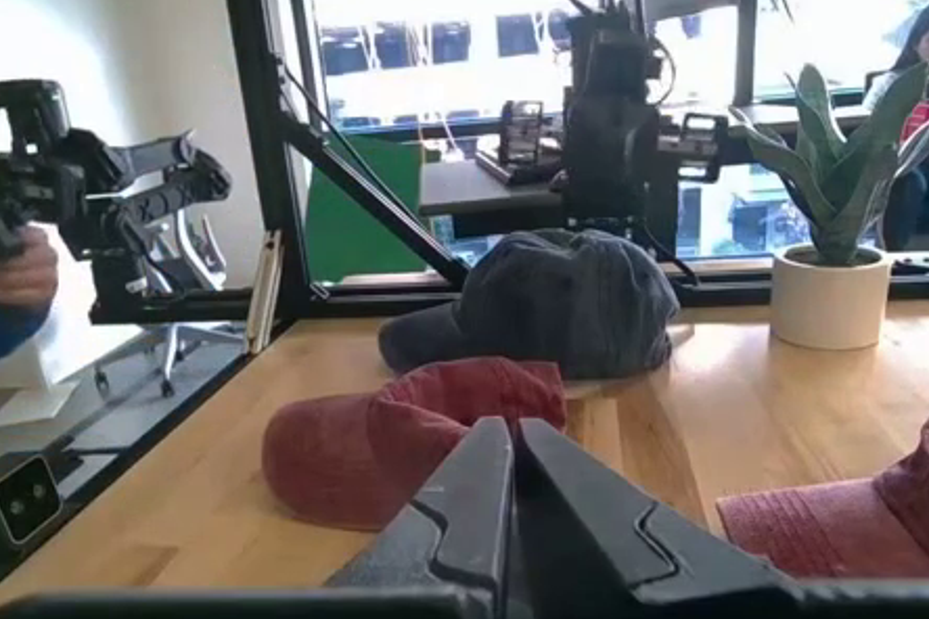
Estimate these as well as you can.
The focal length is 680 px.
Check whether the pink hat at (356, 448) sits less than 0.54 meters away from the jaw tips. Yes
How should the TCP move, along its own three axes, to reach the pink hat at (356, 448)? Left: 0.071 meters, then down: 0.152 meters, then forward: 0.258 meters
